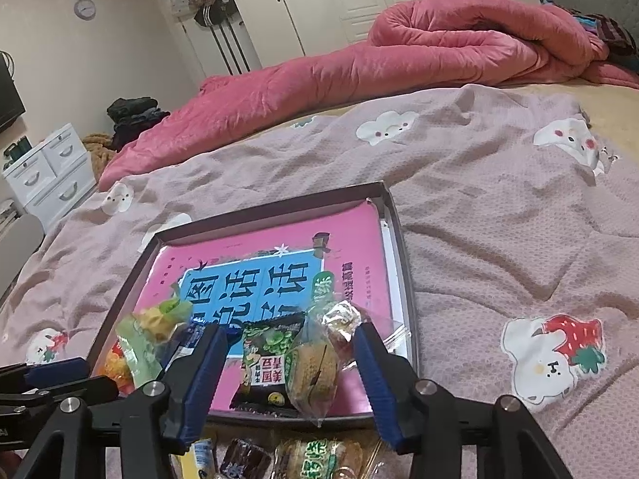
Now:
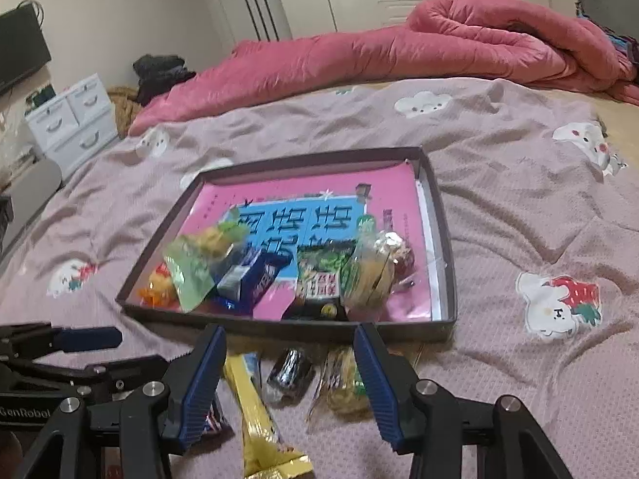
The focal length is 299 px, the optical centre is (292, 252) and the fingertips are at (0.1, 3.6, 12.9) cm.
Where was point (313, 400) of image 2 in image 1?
out of view
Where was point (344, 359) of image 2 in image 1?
[291, 453]
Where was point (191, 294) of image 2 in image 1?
[143, 377]
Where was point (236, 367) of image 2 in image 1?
[185, 459]
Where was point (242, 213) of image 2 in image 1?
[197, 278]
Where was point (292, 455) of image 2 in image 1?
out of view
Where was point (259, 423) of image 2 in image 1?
out of view
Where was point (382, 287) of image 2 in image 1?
[326, 378]
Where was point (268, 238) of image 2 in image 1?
[220, 307]
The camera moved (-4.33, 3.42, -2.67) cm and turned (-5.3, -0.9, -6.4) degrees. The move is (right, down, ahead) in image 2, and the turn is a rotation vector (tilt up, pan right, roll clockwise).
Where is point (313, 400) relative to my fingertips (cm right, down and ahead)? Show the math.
Same point in image 1: out of view, so can't triangulate
Depth by eye ≈ 18.3 cm
Right of the camera ≈ 1.4 cm
Down from the camera ≈ 9.9 cm
From the fingertips = (right, down, depth) − fingertips = (1.4, 9.9, 18.3) − (0.1, 3.6, 12.9) = (1.3, 6.3, 5.4) cm
Between the fingers? no
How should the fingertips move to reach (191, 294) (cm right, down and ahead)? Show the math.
Same point in image 1: (143, 377)
Lens distortion: too large to triangulate
Depth by eye ≈ 25.4 cm
Right of the camera ≈ -9.0 cm
Down from the camera ≈ 3.7 cm
From the fingertips = (right, down, depth) − fingertips = (-9.0, 3.7, 25.4) − (0.1, 3.6, 12.9) = (-9.1, 0.1, 12.5) cm
Between the fingers? no
